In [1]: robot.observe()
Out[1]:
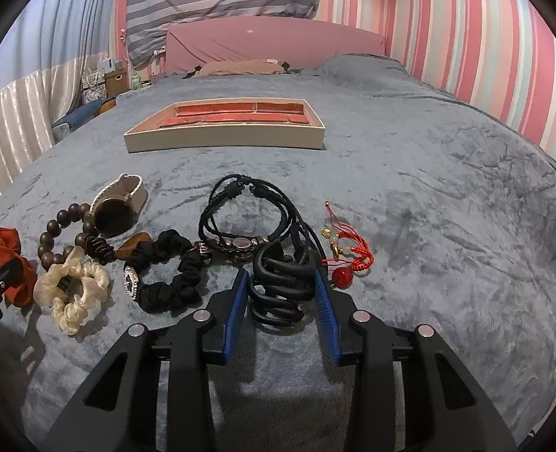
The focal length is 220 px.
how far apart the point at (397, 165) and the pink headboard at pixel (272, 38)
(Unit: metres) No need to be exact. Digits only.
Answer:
1.84
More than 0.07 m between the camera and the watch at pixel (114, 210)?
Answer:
Yes.
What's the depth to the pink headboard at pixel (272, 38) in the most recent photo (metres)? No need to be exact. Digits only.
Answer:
1.37
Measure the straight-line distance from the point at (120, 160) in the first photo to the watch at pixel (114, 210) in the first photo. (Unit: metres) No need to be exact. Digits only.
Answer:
0.18
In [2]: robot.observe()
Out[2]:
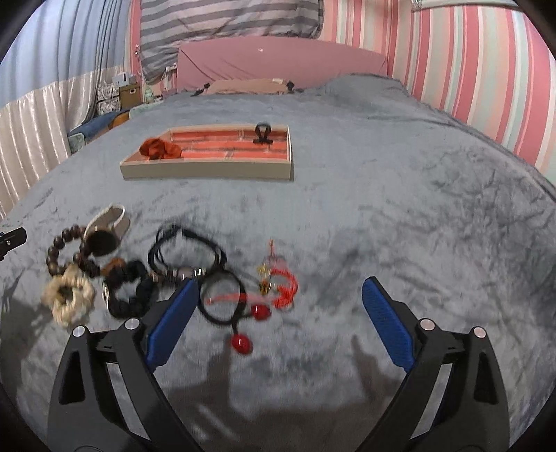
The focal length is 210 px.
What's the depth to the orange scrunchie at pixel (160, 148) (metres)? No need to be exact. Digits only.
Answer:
0.35
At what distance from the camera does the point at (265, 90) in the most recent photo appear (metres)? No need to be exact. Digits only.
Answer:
1.45
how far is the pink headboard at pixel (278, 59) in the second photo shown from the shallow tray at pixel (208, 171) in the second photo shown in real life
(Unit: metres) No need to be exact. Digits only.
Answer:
1.79
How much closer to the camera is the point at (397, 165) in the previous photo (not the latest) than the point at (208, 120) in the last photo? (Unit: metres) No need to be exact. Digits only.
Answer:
0.40
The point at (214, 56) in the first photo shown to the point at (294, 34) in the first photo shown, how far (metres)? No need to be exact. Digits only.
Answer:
0.72
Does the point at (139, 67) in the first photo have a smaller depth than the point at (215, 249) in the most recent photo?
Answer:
No.
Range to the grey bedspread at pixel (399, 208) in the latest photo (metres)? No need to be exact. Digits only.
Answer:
0.30
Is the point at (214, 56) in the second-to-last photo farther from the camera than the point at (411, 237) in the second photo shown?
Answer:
Yes.
